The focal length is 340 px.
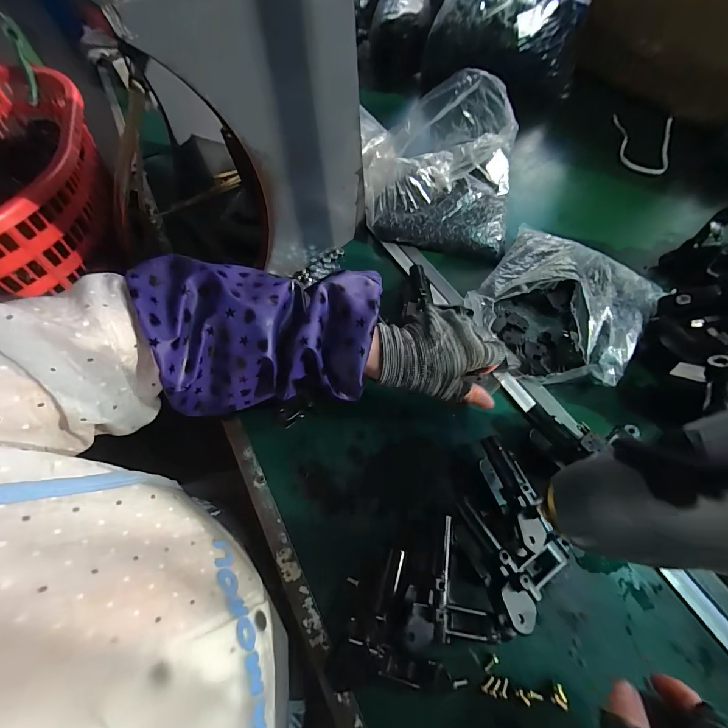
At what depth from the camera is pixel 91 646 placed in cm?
15.3

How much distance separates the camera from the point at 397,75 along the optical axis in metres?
0.762

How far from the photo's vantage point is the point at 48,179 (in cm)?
55.2

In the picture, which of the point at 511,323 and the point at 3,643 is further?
the point at 511,323

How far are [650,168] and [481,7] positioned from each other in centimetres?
40.6

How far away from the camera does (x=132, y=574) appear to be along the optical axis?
18.4 centimetres

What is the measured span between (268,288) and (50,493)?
18.0 cm

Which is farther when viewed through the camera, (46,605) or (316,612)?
(316,612)

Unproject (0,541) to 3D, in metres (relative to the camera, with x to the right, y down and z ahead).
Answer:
(-0.162, 0.079, 0.152)

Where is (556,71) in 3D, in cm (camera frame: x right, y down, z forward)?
(36.7, -55.8, 65.2)

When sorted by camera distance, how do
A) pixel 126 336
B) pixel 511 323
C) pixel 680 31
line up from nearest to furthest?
pixel 126 336, pixel 511 323, pixel 680 31

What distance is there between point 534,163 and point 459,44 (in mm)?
286

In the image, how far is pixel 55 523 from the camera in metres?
0.173

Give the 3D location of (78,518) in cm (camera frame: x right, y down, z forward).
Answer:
(-15.2, 8.3, 18.2)

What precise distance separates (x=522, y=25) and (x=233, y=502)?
35.42 inches

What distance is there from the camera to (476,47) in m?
0.629

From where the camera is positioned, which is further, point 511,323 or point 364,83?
point 364,83

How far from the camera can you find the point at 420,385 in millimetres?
287

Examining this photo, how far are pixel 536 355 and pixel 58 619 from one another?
434 millimetres

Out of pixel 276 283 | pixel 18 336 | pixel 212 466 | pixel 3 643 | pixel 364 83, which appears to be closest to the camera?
pixel 3 643

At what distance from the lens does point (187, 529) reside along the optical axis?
0.233m

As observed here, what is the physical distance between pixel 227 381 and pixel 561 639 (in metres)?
0.340

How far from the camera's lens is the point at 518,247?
0.446m
